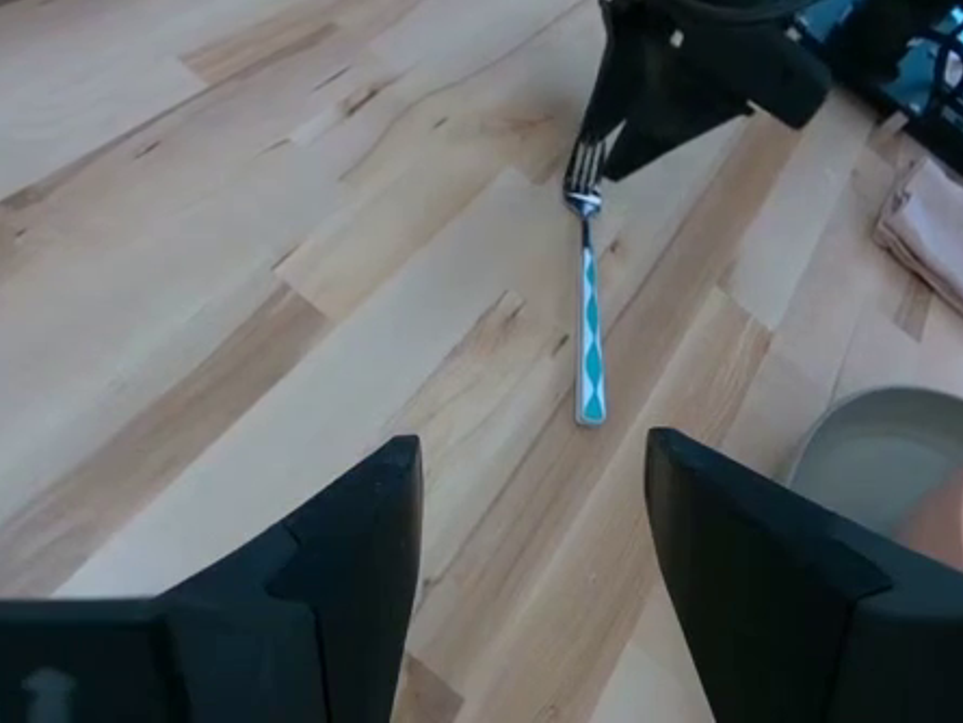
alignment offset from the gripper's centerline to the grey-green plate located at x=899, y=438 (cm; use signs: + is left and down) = (-22, 12)
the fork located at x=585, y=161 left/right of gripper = right
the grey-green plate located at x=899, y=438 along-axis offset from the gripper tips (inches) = 9
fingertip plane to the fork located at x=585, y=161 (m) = 0.32
